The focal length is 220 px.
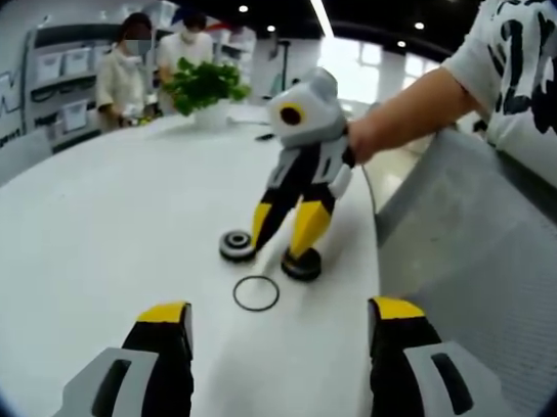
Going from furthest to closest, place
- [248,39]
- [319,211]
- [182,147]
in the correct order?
[248,39]
[182,147]
[319,211]

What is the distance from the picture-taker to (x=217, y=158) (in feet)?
1.694

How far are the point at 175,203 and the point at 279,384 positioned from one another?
0.295m

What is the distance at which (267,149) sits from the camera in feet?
1.998

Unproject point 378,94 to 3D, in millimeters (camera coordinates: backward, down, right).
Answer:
(-3783, -2392, 2113)

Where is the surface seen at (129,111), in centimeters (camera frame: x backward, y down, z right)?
(-92.6, -54.1, -84.1)

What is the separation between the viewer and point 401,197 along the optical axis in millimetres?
309

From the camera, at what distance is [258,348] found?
149mm

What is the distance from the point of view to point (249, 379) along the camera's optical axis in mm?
124

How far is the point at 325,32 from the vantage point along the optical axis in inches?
137.81

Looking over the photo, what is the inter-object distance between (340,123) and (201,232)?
0.215 meters

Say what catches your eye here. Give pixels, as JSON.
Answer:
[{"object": "ring", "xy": [255, 292]}]

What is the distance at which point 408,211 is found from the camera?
0.290 meters

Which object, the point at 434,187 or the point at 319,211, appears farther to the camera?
the point at 434,187

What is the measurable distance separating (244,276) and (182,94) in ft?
2.557

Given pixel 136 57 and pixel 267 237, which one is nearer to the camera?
pixel 267 237

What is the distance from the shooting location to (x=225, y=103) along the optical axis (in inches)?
31.42

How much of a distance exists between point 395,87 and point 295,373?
16.478ft
